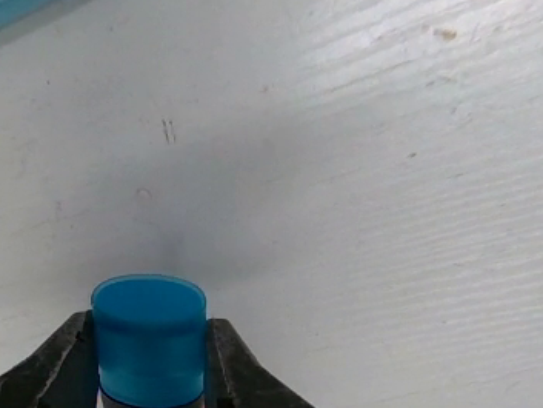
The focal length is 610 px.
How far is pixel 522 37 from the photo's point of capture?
14.4cm

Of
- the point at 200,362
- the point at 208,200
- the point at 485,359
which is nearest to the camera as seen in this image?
the point at 200,362

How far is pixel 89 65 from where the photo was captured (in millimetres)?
144

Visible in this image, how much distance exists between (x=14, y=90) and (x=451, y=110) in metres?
0.106

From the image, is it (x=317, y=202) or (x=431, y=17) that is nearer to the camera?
(x=431, y=17)

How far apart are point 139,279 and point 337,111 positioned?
0.204 feet

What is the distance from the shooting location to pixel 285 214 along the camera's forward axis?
0.165 metres

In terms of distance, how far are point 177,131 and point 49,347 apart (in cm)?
6.5

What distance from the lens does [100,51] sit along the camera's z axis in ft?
0.468

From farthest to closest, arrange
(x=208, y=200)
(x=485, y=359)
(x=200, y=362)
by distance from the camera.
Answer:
(x=485, y=359) → (x=208, y=200) → (x=200, y=362)

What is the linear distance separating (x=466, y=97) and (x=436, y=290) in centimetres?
5.5

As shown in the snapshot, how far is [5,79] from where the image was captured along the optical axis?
145mm

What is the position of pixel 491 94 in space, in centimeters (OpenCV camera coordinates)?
(4.9, -2.4, 15.0)

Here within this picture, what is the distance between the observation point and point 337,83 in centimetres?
14.8

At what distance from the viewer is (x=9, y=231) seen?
166 mm

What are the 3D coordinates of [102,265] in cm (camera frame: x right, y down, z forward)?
(-5.0, 1.8, 17.2)

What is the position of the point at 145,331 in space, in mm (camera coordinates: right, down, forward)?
(-28, 28, 130)

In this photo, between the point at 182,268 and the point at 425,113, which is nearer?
the point at 425,113

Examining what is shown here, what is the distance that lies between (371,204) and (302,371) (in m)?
0.062

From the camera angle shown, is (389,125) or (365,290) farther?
(365,290)

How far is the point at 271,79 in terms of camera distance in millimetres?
147

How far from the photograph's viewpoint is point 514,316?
0.594ft
